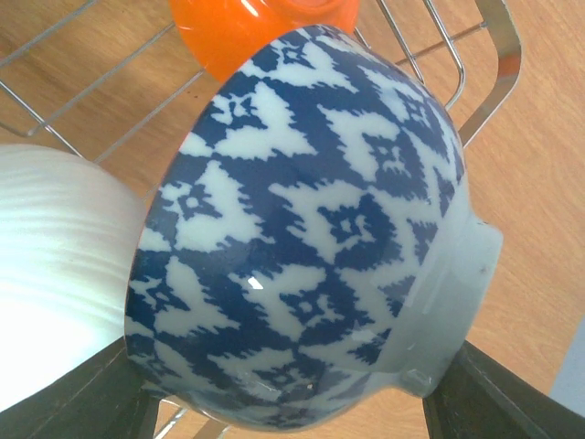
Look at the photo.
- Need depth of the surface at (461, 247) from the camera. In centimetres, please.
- around 7.5 centimetres
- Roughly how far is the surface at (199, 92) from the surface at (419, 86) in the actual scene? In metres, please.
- around 0.188 metres
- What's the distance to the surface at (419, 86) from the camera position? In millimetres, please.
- around 82 millimetres
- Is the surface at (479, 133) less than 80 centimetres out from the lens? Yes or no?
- yes
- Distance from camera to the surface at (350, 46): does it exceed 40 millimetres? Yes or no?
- yes
